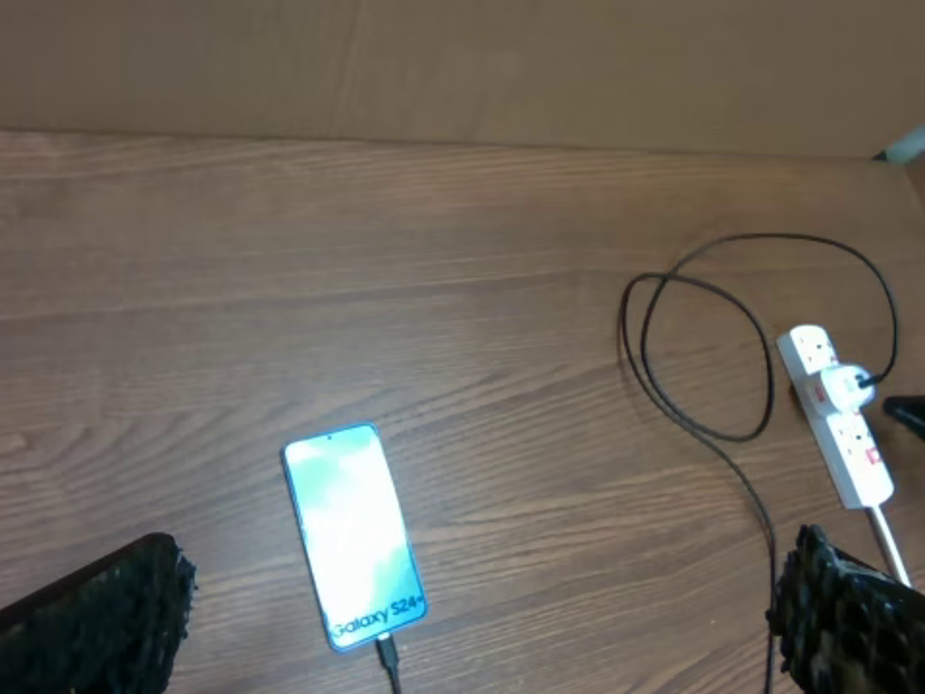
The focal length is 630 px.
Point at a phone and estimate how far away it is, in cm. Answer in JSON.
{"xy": [353, 533], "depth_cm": 48.1}
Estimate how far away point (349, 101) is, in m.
0.571
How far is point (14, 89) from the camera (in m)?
0.472
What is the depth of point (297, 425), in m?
0.501
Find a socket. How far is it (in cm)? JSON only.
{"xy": [808, 353], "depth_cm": 70.6}
